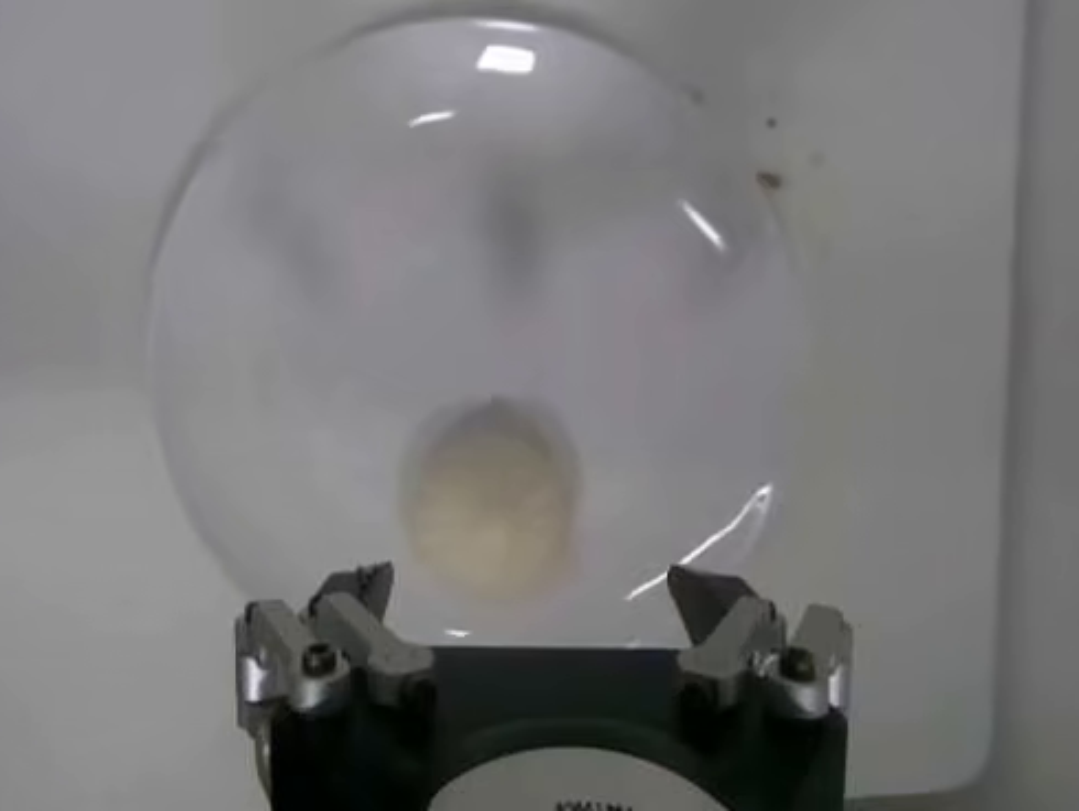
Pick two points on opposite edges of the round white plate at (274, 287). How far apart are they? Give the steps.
Actual size ≈ 33.4 cm
Edges: (150, 327), (807, 333)
Size in pixels = √((807 − 150)² + (333 − 327)²) = 657 px
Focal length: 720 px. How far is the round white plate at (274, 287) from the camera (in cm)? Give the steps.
Distance from the camera = focal length × actual size ÷ size in pixels = 720 × 33.4 ÷ 657 = 36.6 cm
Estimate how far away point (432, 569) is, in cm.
36.9
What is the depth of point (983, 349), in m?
0.412
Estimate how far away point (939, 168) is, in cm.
40.4
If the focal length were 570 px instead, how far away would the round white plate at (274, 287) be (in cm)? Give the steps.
Distance from the camera = focal length × actual size ÷ size in pixels = 570 × 33.4 ÷ 657 = 29.0 cm
